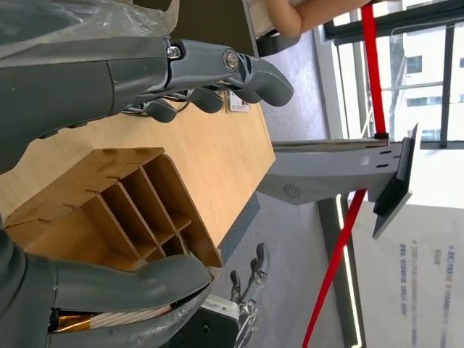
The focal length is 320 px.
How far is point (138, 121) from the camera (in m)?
0.426
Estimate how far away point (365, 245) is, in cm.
270.9
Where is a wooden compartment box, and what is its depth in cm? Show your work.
Position in the image: (112, 217)
Edge pixels: (12, 213), (194, 207)
Size in the image = √((194 − 12)² + (213 − 207)²) = 182 px
Physical size ≈ 17.9 cm
Depth = focal length × physical size / size in the image = 320 × 17.9 / 182 = 31.5 cm
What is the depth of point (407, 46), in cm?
267.2
